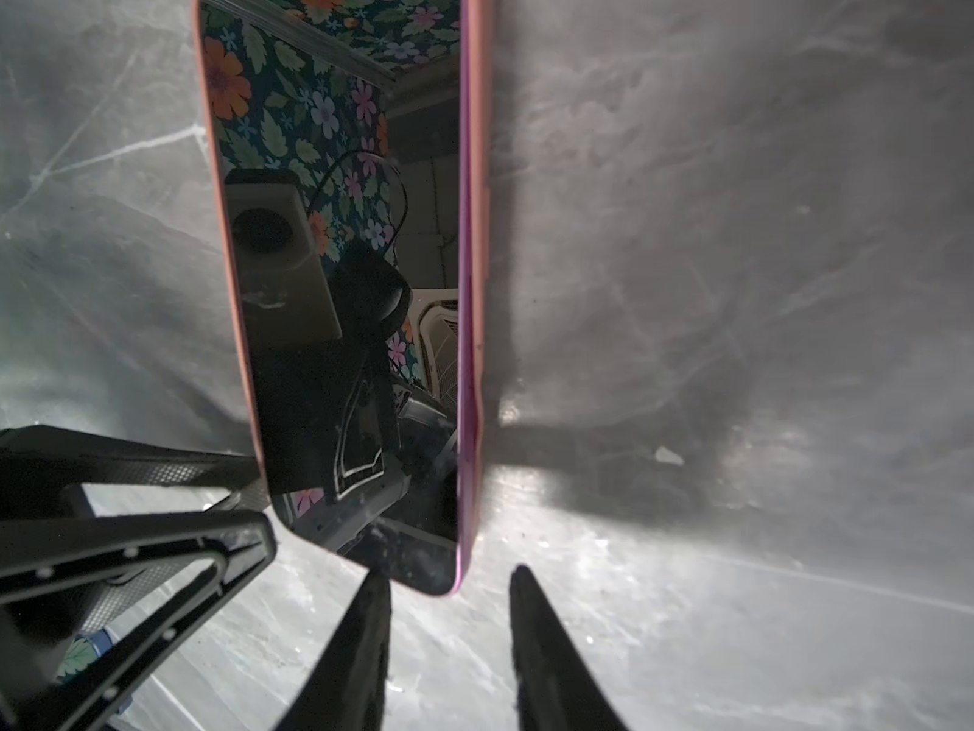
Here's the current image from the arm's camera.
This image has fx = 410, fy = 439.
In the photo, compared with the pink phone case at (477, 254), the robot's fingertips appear lower.
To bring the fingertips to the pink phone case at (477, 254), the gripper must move 9 mm to the right, 65 mm up and 29 mm forward.
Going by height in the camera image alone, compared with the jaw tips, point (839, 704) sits lower.
